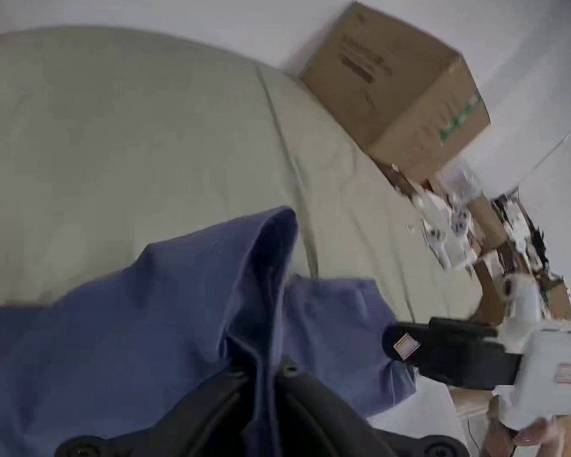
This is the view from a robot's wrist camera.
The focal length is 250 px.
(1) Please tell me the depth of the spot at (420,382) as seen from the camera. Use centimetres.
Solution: 29.7
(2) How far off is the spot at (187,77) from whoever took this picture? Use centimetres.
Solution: 47.5
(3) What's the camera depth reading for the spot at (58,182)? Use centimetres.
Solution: 18.2
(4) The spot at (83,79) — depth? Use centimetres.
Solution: 29.6
